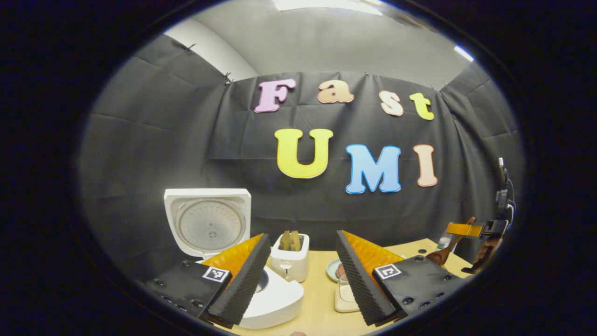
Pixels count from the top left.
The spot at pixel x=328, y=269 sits 534 mm from the camera.
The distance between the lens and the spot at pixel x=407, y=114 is 779 mm.
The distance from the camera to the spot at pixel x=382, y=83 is 829 mm.
